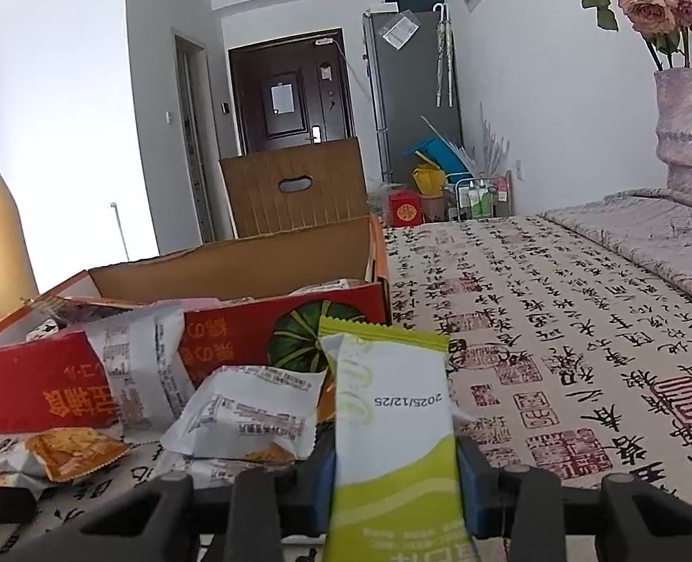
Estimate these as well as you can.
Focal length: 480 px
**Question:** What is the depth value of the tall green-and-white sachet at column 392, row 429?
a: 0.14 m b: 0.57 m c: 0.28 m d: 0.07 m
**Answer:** a

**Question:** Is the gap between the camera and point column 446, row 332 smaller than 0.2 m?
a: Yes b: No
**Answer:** b

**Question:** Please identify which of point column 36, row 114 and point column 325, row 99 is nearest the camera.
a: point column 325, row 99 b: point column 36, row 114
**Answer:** b

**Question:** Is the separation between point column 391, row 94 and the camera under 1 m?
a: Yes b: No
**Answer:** b

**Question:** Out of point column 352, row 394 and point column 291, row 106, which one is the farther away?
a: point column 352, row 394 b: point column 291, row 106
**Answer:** b

